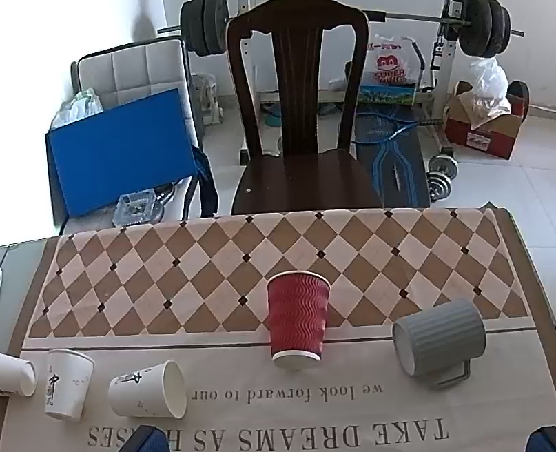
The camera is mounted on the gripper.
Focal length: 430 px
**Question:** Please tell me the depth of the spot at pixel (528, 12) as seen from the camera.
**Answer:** About 193.2 centimeters

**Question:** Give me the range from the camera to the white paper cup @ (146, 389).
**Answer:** About 47.7 centimeters

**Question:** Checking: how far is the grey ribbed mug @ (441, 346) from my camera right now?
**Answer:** About 47.1 centimeters

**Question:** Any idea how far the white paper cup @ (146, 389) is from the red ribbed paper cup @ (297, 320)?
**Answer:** About 21.1 centimeters

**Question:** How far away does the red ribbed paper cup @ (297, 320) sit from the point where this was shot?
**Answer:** About 52.7 centimeters

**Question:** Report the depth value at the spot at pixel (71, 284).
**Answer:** About 70.0 centimeters

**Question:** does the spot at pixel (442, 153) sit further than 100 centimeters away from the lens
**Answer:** Yes

